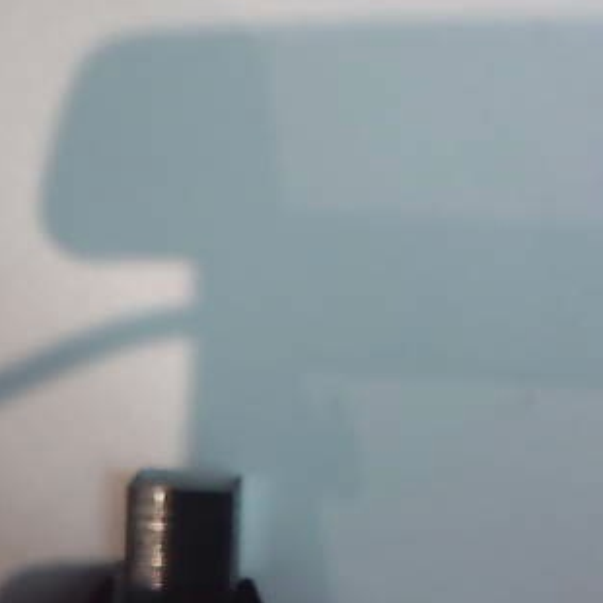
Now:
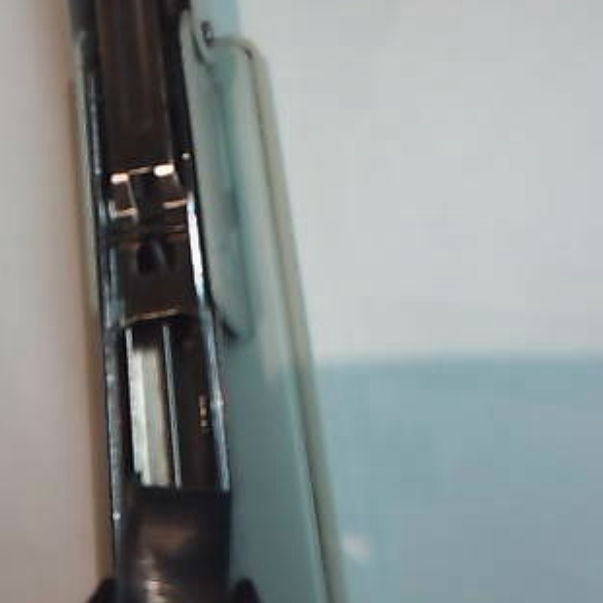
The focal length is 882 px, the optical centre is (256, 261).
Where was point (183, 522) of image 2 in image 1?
moved
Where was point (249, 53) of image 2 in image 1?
out of view
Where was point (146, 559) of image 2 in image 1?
moved
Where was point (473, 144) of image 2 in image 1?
out of view
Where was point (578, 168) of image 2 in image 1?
out of view
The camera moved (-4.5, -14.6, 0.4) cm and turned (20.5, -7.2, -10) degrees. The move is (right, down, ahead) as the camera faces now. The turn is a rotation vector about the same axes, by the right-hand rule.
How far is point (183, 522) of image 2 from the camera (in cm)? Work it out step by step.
Match in image 1: it moved, so can't triangulate
Estimated depth ≈ 10.0 cm
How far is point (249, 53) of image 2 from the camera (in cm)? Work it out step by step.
Match in image 1: out of view, so can't triangulate
Estimated depth ≈ 17.0 cm
